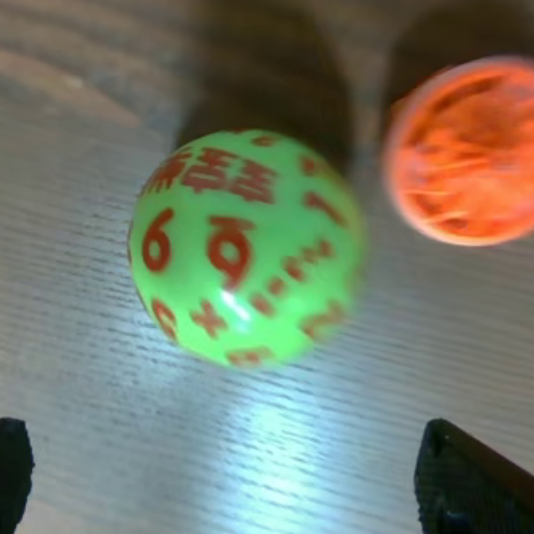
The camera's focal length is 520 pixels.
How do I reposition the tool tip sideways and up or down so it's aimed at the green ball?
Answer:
Right 0.3 inches / up 1.1 inches
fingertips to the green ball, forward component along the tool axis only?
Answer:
1.6 inches
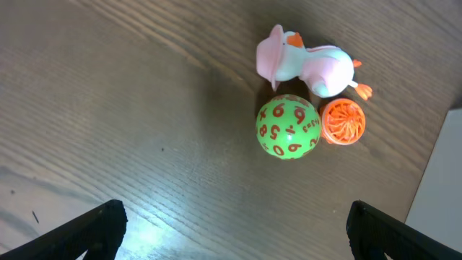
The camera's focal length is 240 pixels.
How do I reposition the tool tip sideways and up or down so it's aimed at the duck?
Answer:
Right 3.6 inches / up 1.1 inches
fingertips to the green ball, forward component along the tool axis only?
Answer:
5.0 inches
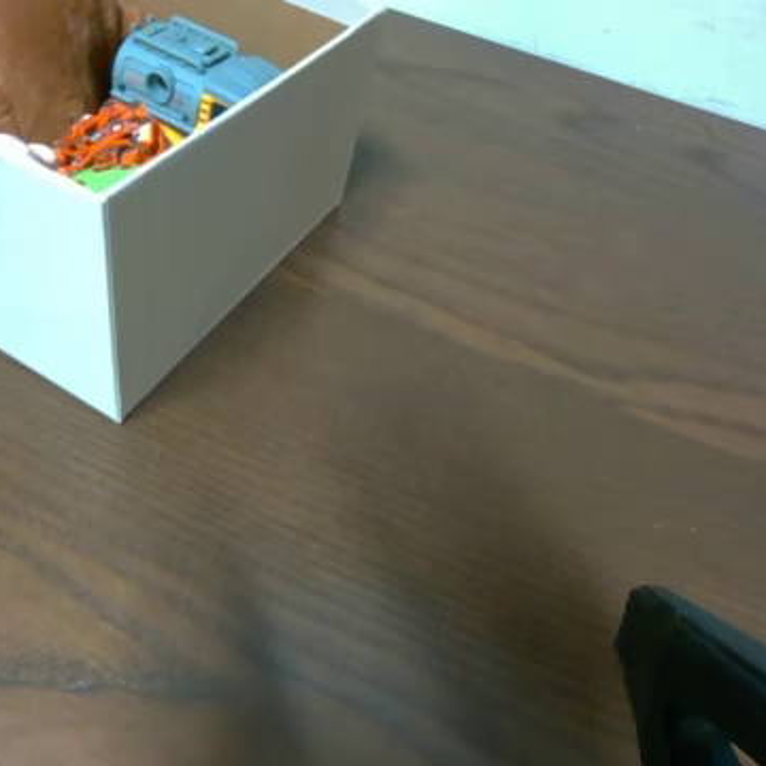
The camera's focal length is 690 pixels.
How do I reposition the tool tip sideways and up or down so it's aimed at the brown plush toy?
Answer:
Left 4.6 inches / up 3.0 inches
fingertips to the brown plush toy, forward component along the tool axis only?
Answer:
9.7 inches
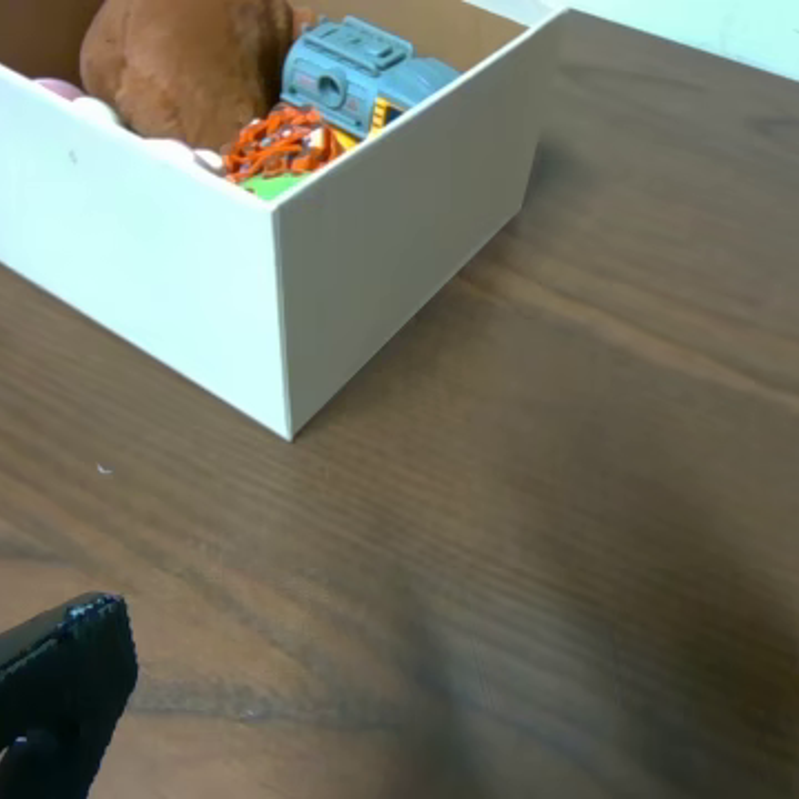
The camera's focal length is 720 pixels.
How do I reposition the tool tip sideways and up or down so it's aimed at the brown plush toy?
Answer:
Left 4.6 inches / up 3.0 inches
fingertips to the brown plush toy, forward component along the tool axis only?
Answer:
9.8 inches
